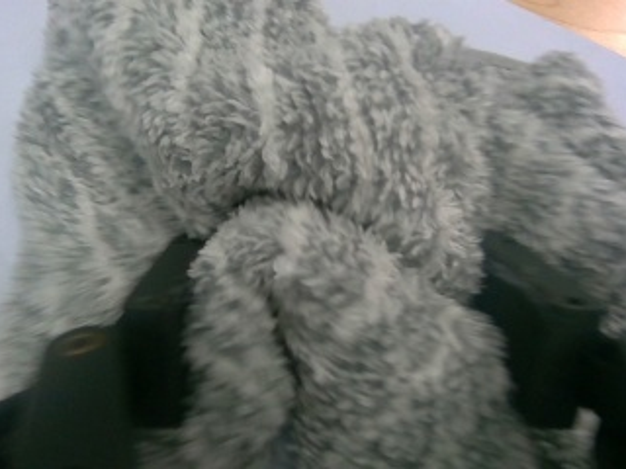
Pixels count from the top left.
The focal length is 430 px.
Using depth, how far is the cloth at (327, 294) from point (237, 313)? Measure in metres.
0.016 metres
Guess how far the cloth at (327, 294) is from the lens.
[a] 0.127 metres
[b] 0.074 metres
[b]
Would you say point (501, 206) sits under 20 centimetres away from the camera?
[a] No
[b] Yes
[b]
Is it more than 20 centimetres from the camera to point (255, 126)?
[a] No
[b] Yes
[a]
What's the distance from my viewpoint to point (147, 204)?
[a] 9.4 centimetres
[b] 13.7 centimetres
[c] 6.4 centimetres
[a]
